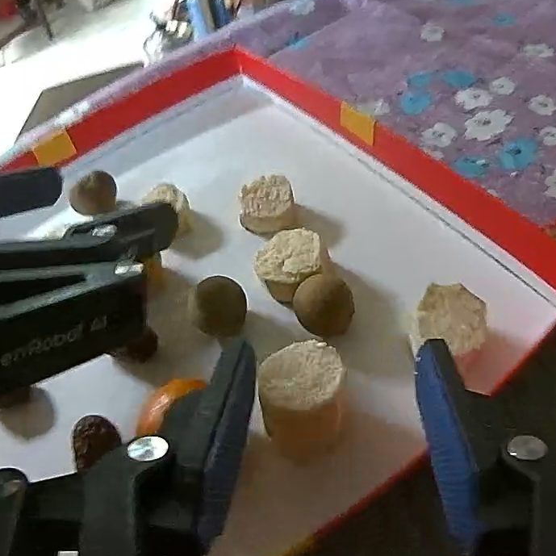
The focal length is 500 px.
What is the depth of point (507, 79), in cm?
29.4
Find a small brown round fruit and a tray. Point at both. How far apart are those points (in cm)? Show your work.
Small brown round fruit: at (324, 301), depth: about 16.8 cm
Tray: at (401, 224), depth: about 21.4 cm
Gap in the image plane: about 4.2 cm
Depth gap = 21.4 - 16.8 = 4.6 cm
Distance = sqrt(gap in the image plane^2 + depth gap^2) = sqrt(4.2^2 + 4.6^2) = 6.2 cm
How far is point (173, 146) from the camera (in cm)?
27.7
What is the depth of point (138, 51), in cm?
206.8
